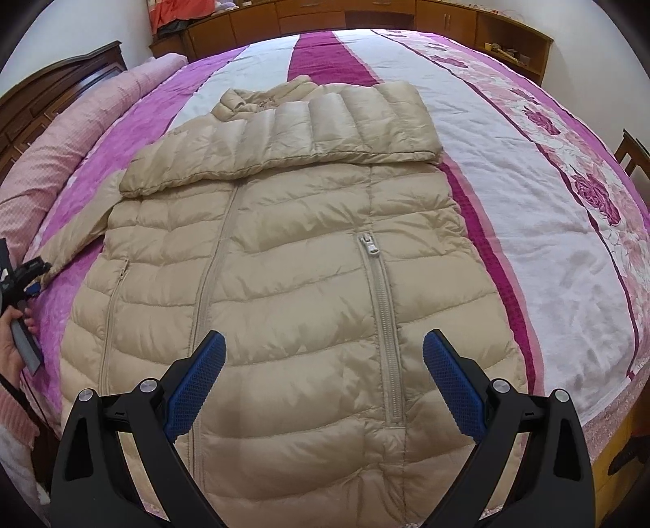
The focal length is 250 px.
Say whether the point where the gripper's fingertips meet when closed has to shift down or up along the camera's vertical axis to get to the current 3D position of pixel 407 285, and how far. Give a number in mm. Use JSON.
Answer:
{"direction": "up", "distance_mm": 23}

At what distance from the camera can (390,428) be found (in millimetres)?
129

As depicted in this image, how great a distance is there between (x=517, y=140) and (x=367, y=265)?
34.8cm

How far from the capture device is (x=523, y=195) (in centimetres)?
21.3

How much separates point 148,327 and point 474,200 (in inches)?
12.70

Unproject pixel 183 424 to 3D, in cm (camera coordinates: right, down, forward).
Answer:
(-4.6, 5.2, 6.1)

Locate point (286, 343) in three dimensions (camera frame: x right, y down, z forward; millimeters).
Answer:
(-23, 47, 147)

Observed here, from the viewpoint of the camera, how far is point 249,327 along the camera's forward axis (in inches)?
6.10

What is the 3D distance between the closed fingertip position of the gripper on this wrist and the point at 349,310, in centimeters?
3.3

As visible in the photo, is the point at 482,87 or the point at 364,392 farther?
the point at 482,87

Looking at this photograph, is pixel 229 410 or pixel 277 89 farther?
pixel 277 89

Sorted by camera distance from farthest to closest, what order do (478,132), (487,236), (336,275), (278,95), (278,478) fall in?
1. (278,95)
2. (478,132)
3. (487,236)
4. (336,275)
5. (278,478)

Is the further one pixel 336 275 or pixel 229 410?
pixel 336 275

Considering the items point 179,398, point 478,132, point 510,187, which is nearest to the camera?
point 179,398

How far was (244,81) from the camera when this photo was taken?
1.593 ft

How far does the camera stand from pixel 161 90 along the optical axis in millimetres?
719

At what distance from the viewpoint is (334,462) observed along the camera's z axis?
11.3 centimetres

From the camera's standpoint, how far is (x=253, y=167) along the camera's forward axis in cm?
24.1

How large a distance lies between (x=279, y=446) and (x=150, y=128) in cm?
69.7

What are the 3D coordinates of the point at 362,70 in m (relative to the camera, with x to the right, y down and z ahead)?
(0.088, -0.436, 0.432)

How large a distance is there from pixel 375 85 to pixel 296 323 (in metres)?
0.315

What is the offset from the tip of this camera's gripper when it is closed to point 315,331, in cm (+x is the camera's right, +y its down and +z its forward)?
(-0.6, 0.3, 2.1)

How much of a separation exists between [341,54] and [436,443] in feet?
2.758

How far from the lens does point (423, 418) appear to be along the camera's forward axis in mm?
121

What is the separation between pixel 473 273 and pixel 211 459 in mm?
222

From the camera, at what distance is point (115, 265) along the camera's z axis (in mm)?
215

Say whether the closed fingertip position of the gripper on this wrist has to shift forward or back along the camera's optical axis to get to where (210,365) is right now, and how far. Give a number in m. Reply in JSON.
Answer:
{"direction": "back", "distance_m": 0.036}
